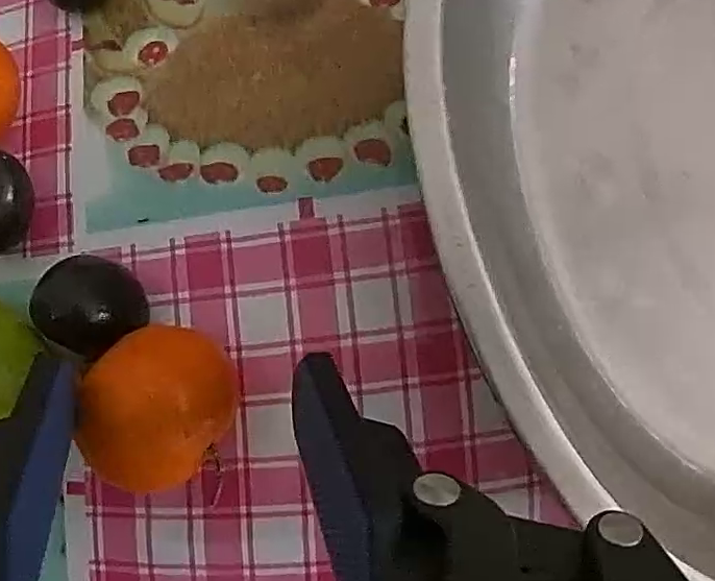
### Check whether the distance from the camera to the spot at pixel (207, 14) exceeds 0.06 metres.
Yes.

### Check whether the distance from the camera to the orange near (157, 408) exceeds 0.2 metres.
No.

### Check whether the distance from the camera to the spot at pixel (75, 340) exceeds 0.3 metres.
No.

